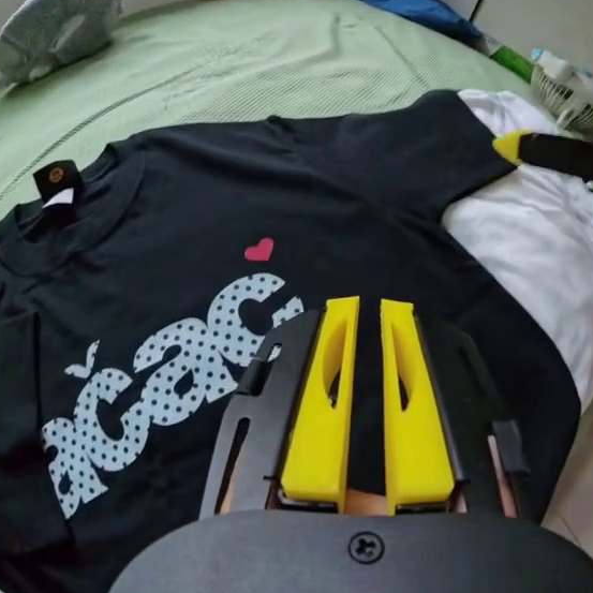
If I drew a straight line from the spot at <261, 465> to the small pink heart at pixel <260, 248>, how long would it be? Round it.
30 centimetres
camera to the spot at <368, 306> distance pls
Round it.
31 centimetres
Hey, which is nearer the camera, the spot at <228, 439> or the small pink heart at pixel <260, 248>?
The spot at <228, 439>
Does the camera see the spot at <380, 427> from a shorter distance than the spot at <471, 116>? Reply YES or NO.
YES
is the spot at <261, 465> behind the spot at <509, 73> depth-wise
Reply YES or NO.
NO
